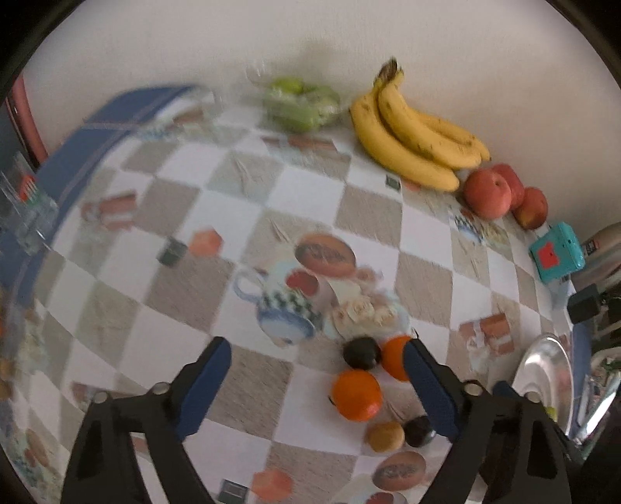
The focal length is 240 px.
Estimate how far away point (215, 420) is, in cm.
13.5
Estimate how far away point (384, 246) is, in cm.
21.5
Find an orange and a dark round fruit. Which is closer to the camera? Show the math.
Orange: pixel (356, 392), depth ≈ 13.2 cm
Dark round fruit: pixel (363, 352), depth ≈ 15.5 cm
Comparison: 13.2 < 15.5
Closer: orange
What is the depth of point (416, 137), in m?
0.225
